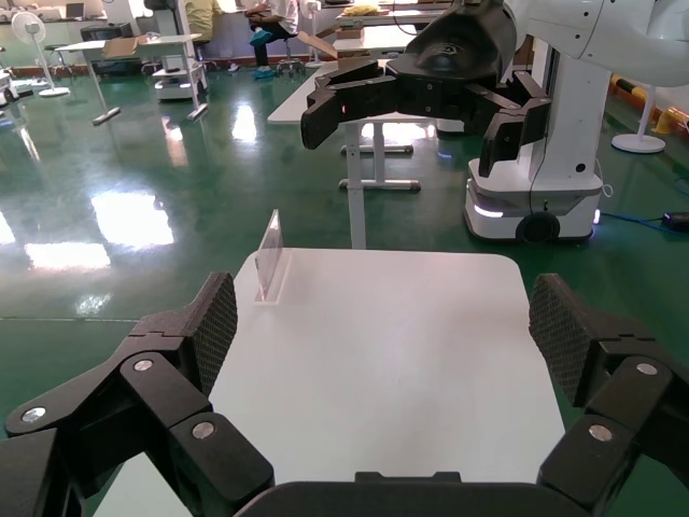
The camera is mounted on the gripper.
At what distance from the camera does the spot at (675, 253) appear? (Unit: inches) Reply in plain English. In this image, the depth of the spot at (675, 253) is roughly 82.0 in.
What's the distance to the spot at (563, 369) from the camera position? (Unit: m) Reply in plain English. The spot at (563, 369) lies at roughly 0.134 m from the camera.
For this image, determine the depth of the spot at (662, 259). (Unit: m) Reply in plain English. The spot at (662, 259) is at a depth of 2.047 m.
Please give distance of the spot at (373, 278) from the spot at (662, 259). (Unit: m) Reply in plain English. The spot at (662, 259) lies at a distance from the spot at (373, 278) of about 1.742 m.
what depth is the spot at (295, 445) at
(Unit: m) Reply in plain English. From where the picture was taken, the spot at (295, 445) is about 0.634 m away.
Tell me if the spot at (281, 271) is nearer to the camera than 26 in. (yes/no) No.
